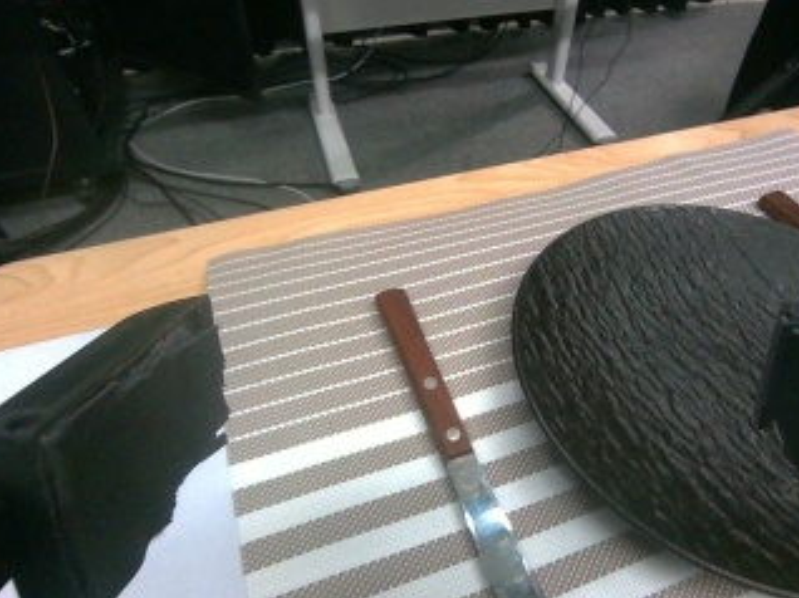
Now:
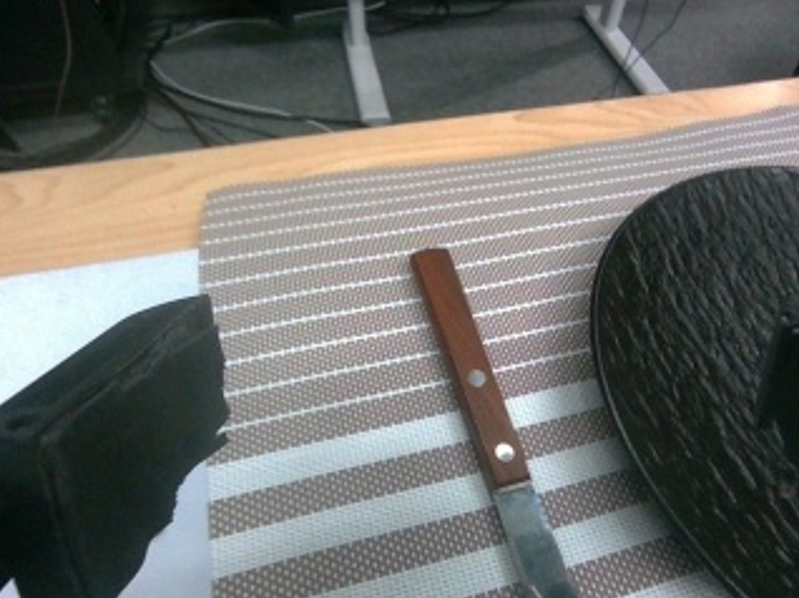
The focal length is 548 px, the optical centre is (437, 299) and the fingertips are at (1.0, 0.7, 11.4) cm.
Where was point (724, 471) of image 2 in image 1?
[616, 433]
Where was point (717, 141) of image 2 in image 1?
[619, 187]
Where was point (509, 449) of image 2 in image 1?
[456, 431]
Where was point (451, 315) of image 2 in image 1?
[409, 339]
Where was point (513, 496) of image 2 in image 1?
[461, 465]
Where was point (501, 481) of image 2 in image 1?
[450, 454]
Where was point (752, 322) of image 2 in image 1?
[641, 326]
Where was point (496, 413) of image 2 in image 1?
[445, 407]
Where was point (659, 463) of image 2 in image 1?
[563, 429]
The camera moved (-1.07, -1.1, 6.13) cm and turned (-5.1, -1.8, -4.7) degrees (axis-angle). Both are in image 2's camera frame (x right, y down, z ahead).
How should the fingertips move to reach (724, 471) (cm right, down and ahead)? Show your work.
Same point in image 1: (616, 433)
Lens distortion: small
With the camera's turn undone = (616, 433) rotated by (5.1, 1.8, 4.7) degrees = (622, 398)
Disparity in x = 622 - 724 = -102 px
Pixels from centre = 622 - 437 = 185 px
Depth = (focal length * move right - pixels from centre * move ahead) / disparity = (548 * (-1.07) - 185 * 6.13) / (-102) = (-586.36 - 1134.05) / (-102) = -1720.41 / (-102) = 16.9 cm
Right of the camera = (x - centre x) * depth / focal length = (724 - 437) * 16.9 / 548 = 8.9 cm
Down from the camera = (y - centre y) * depth / focal length = (471 - 299) * 16.9 / 548 = 5.3 cm
From the fingertips = (right, down, depth) - fingertips = (8.9, 5.3, 16.9) - (1.0, 0.7, 11.4) = (7.9, 4.6, 5.5) cm
Would closing now pinch that exact spot? no
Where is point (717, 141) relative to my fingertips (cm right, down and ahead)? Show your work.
Same point in image 1: (619, 187)
Lens distortion: small
With the camera's turn undone = (619, 187) rotated by (5.1, 1.8, 4.7) degrees = (653, 150)
Disparity in x = 653 - 717 = -64 px
Pixels from centre = 653 - 437 = 216 px
Depth = (focal length * move right - pixels from centre * move ahead) / disparity = (548 * (-1.07) - 216 * 6.13) / (-64) = (-586.36 - 1324.08) / (-64) = -1910.44 / (-64) = 29.9 cm
Right of the camera ≈ 15.5 cm
Down from the camera ≈ -8.7 cm
From the fingertips = (right, down, depth) - fingertips = (15.5, -8.7, 29.9) - (1.0, 0.7, 11.4) = (14.5, -9.4, 18.5) cm
Would closing now pinch that exact spot? no
